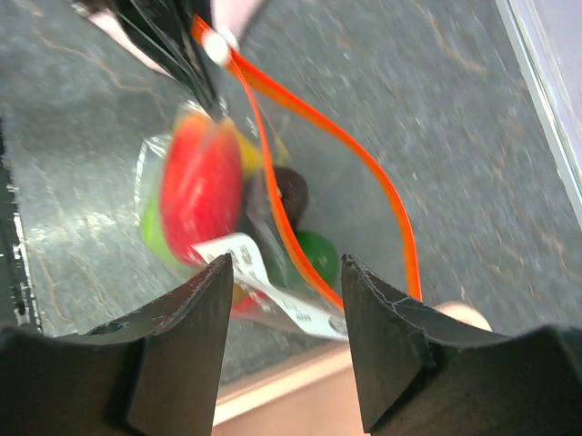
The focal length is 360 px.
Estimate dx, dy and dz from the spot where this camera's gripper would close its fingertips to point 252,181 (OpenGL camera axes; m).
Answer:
(-0.027, 0.045, -0.117)

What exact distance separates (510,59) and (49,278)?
685 millimetres

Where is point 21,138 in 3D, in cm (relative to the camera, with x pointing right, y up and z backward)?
(-31.1, 9.3, -40.5)

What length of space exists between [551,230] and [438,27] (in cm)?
33.4

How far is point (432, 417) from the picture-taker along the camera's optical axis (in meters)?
0.061

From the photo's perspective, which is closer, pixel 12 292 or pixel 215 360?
pixel 215 360

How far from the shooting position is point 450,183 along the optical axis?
1.575ft

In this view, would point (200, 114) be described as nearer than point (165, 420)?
No

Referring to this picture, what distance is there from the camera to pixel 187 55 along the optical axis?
7.53 inches

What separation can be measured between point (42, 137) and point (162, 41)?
0.307 meters

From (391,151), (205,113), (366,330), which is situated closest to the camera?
(366,330)

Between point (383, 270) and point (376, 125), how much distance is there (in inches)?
7.57

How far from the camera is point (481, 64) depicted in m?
0.518

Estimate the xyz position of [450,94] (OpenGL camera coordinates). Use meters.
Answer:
(0.228, 0.179, -0.502)

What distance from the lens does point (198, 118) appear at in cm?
24.3

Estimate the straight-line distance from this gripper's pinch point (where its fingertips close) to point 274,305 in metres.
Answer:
0.130

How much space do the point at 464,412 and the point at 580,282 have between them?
0.581m

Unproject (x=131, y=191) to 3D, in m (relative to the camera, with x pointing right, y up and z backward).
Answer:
(-0.187, 0.033, -0.415)

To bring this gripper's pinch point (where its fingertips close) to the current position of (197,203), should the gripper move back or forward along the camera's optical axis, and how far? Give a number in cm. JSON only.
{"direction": "forward", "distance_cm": 10.6}

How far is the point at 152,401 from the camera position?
64 millimetres

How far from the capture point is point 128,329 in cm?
7.4

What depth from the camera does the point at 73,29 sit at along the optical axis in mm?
433

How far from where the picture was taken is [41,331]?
37.7 cm

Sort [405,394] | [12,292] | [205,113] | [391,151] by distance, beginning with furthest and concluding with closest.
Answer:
[391,151]
[12,292]
[205,113]
[405,394]

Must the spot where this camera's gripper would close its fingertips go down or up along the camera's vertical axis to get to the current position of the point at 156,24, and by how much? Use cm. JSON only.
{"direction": "up", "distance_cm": 11.6}

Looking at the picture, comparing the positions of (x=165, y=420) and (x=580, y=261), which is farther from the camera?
(x=580, y=261)
